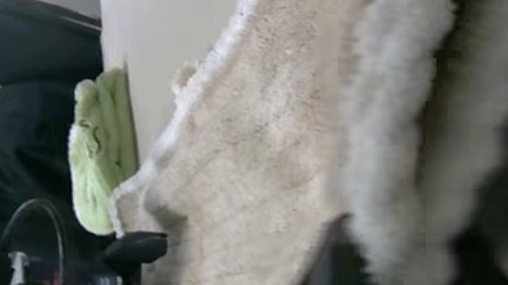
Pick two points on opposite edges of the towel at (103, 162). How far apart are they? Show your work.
Actual span ≈ 14.9 cm
Edge pixels: (96, 81), (109, 232)
Apparent span = √((109 - 96)² + (232 - 81)²) = 152 px
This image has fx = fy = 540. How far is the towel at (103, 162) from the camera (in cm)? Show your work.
Depth = focal length × actual span / apparent span = 540 × 14.9 / 152 = 52.9 cm
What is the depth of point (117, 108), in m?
0.530
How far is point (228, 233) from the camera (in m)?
0.221
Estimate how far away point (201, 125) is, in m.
0.226
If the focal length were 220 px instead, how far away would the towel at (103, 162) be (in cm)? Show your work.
Depth = focal length × actual span / apparent span = 220 × 14.9 / 152 = 21.6 cm
